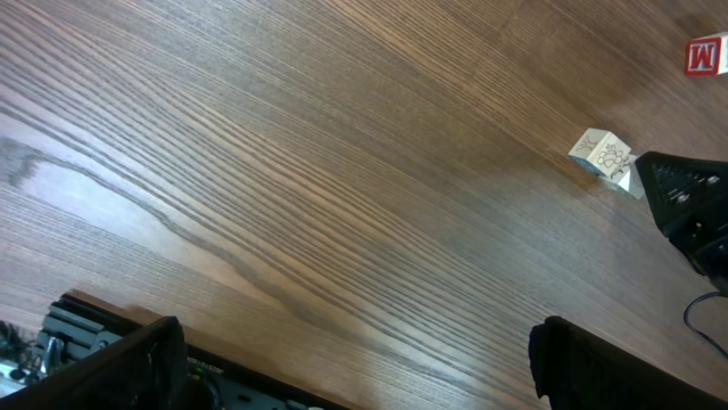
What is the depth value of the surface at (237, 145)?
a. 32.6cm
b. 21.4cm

a

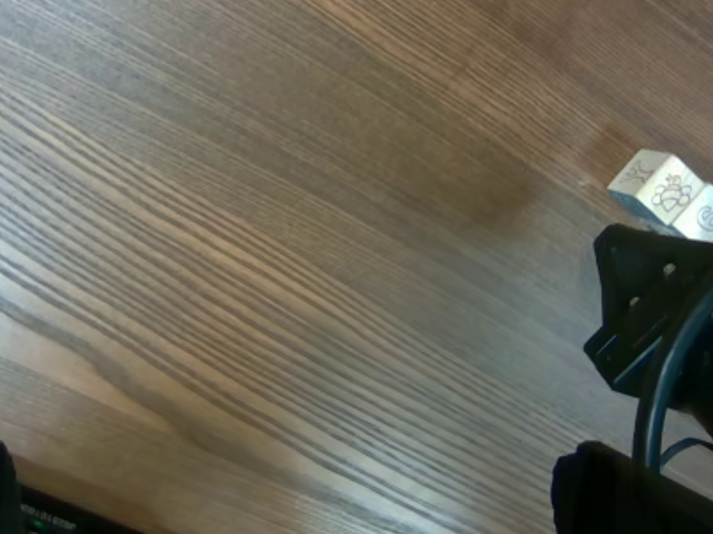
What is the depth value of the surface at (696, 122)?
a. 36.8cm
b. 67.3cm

a

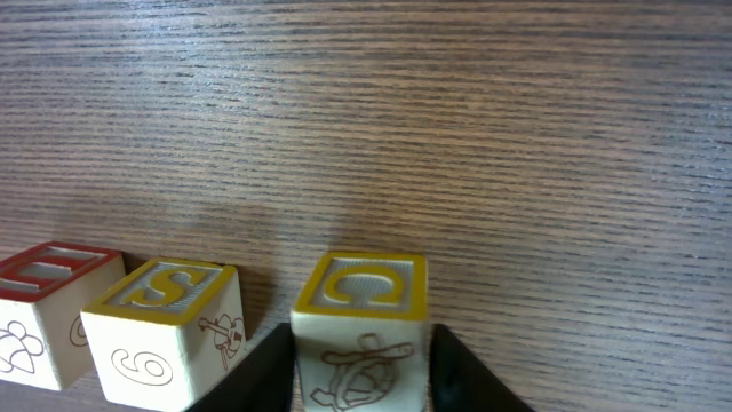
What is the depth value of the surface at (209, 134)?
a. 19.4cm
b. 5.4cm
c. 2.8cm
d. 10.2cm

d

